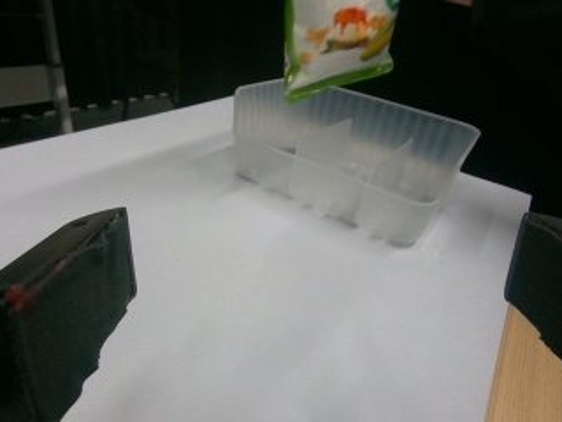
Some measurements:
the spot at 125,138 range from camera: 48 cm.
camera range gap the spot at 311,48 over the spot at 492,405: 11 cm.
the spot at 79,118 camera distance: 218 cm.
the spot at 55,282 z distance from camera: 6 cm.
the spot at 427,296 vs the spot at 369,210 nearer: The spot at 427,296.
